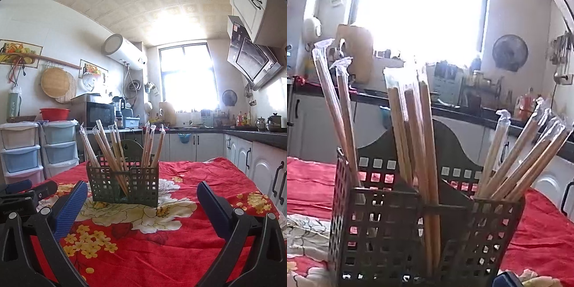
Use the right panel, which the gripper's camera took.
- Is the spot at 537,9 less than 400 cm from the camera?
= yep
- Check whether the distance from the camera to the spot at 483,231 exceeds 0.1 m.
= yep
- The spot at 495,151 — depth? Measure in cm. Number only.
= 36.9
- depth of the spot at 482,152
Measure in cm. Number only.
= 201.6
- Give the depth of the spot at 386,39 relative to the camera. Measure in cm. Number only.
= 258.8
